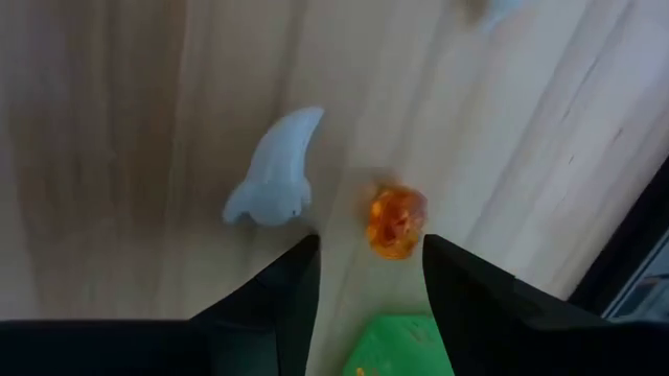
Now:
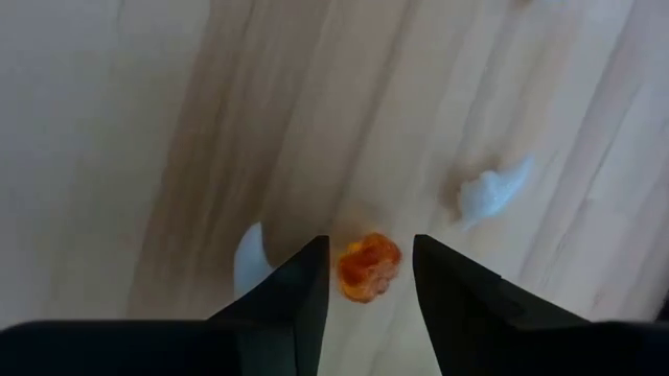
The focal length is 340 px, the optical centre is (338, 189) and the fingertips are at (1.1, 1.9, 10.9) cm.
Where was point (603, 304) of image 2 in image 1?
[621, 141]
